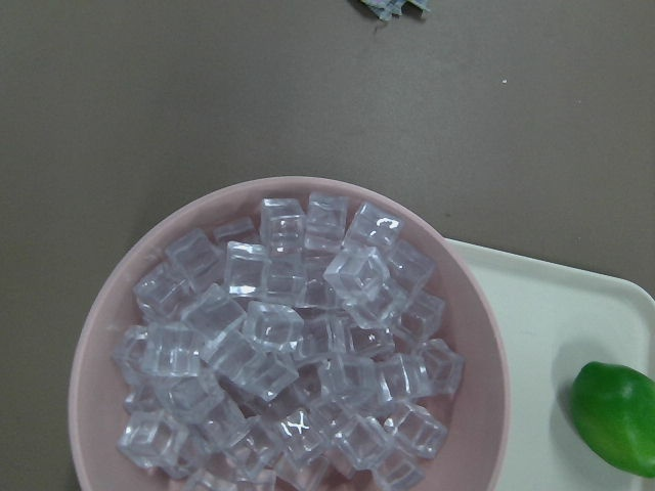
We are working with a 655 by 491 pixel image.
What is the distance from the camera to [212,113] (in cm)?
35.0

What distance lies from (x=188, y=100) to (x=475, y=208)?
22.6cm

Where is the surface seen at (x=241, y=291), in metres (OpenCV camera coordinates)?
(-0.045, 0.024, 0.244)

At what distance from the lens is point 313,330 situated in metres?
0.255

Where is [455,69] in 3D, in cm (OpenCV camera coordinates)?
(10.0, -13.8, 37.4)

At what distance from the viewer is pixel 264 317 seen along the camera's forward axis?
247 mm

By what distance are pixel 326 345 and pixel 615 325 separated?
0.722ft

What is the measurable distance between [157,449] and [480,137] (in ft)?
0.988

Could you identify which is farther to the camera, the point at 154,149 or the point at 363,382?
the point at 154,149

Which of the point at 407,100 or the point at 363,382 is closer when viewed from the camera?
the point at 363,382

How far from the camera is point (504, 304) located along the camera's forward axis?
333 millimetres

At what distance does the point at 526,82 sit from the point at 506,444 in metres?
0.282

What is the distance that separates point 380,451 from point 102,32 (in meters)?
0.351

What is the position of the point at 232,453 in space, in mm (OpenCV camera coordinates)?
(-52, 114, 256)

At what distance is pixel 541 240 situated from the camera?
34.8 cm

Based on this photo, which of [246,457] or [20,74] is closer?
[246,457]

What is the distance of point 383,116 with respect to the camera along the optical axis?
360 millimetres

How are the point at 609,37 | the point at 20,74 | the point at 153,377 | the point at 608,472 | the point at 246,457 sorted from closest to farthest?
the point at 153,377 < the point at 246,457 < the point at 608,472 < the point at 20,74 < the point at 609,37

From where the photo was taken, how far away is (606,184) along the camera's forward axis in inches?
14.27

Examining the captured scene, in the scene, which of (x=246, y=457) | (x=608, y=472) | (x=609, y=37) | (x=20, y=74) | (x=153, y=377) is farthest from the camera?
(x=609, y=37)

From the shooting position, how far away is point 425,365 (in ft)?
0.843

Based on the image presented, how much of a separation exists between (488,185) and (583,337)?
12.6cm

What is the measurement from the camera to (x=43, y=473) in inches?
11.36
